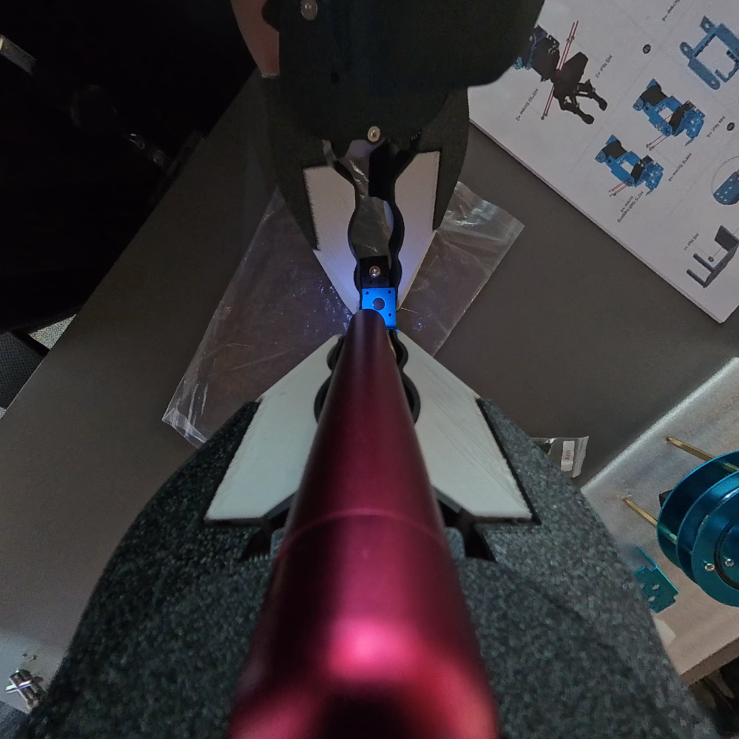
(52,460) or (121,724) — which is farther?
(52,460)

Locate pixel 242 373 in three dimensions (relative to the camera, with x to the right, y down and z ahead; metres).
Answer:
(-0.110, 0.004, 0.269)

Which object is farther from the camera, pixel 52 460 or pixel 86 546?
pixel 86 546

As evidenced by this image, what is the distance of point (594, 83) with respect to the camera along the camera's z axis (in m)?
0.220

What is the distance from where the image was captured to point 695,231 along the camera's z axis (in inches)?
9.63

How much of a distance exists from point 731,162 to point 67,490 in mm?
623

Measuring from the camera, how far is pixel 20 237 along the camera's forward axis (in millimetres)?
192

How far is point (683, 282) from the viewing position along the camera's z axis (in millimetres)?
255

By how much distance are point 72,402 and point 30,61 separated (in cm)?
23.7

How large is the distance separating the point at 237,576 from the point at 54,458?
36.2cm

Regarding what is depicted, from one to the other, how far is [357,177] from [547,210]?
0.488 ft

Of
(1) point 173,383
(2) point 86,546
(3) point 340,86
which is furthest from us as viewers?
(2) point 86,546

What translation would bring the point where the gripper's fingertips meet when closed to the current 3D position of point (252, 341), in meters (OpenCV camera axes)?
(-0.098, -0.009, 0.110)

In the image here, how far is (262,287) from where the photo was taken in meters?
0.252

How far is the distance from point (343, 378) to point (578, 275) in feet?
0.832

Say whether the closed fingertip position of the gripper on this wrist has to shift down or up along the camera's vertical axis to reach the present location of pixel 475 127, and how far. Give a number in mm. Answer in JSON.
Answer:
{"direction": "up", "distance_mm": 162}

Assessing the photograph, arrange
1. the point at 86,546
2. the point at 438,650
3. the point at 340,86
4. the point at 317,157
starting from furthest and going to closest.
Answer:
1. the point at 86,546
2. the point at 317,157
3. the point at 340,86
4. the point at 438,650

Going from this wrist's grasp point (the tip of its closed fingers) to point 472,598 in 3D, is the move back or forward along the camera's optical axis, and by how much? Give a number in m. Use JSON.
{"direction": "back", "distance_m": 0.105}

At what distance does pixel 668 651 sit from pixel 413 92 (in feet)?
1.891

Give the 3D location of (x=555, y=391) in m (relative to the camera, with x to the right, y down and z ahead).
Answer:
(0.167, 0.019, 0.277)

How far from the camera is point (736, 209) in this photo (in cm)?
24.1

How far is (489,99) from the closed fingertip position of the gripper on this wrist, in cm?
21.0

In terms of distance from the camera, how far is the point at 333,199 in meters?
0.159

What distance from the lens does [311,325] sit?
26.0 centimetres

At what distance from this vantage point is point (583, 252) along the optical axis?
0.249m

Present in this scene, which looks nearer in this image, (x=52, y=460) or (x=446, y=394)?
(x=446, y=394)

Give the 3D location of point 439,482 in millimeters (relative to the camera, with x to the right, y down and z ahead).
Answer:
(16, 25, 70)
